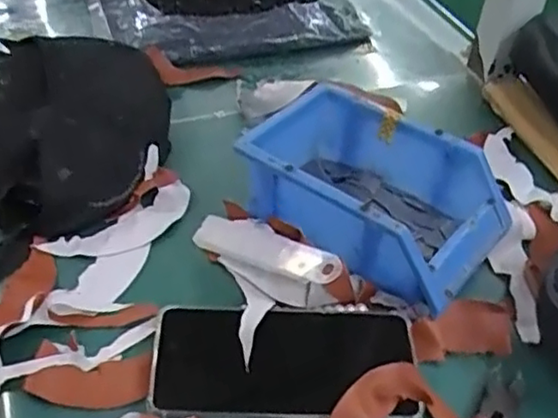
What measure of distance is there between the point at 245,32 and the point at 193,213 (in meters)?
0.31

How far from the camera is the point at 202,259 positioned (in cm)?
51.0

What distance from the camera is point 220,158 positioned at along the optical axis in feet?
1.99

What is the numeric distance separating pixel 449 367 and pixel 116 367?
217 mm

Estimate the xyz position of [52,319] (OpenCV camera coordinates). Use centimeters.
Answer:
(-15.2, 7.4, 43.8)

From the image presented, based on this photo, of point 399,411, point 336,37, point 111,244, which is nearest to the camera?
point 399,411

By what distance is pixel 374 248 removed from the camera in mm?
463

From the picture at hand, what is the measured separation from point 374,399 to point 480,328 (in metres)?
0.10

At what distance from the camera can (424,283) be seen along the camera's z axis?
1.455 feet

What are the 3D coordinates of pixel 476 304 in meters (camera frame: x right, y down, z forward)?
(0.133, 0.065, 0.452)

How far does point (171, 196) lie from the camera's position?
1.777 feet

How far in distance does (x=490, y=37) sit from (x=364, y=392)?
0.45 metres

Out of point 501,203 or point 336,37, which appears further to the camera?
point 336,37

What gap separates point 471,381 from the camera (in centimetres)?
43.1

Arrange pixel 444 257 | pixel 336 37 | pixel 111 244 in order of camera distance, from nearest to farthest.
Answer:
pixel 444 257 → pixel 111 244 → pixel 336 37

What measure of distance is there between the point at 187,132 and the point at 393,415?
0.34 m

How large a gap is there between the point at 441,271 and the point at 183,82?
37.5cm

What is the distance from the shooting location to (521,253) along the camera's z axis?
0.53 meters

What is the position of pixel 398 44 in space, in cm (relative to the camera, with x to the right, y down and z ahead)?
(13.5, -18.6, 77.4)

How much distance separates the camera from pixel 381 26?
810 millimetres

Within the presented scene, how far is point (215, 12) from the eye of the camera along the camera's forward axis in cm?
76.7

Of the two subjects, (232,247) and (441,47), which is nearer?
(232,247)

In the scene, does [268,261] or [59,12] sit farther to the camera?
[59,12]
